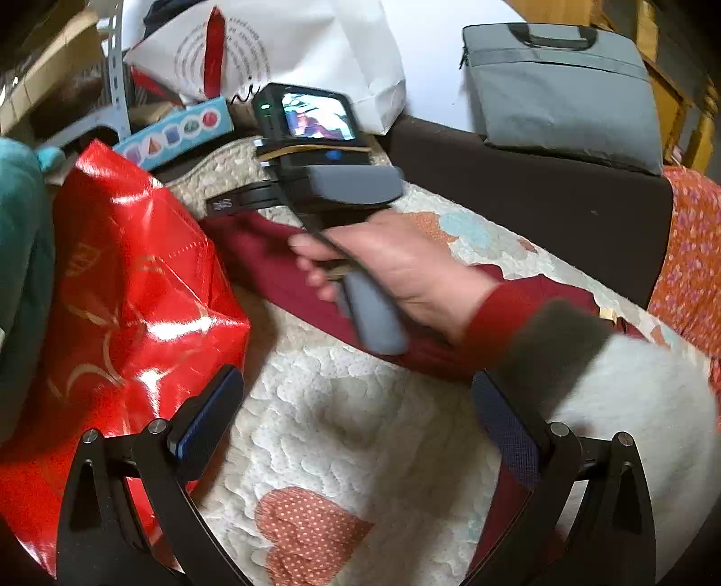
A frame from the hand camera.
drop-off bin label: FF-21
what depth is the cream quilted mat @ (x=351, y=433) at 0.205 metres
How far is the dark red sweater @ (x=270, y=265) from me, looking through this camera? 0.283 metres
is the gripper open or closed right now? The gripper is open.
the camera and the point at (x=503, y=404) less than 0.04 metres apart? no
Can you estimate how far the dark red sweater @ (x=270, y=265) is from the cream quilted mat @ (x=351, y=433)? 0.185 metres
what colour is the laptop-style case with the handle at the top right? It's grey.
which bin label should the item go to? It should go to bin FF-21.
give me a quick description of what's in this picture A hand holds a grey handheld device with a lit screen over a quilted cover with heart patches, with a dark red garment, several bags and an open black gripper also in view.
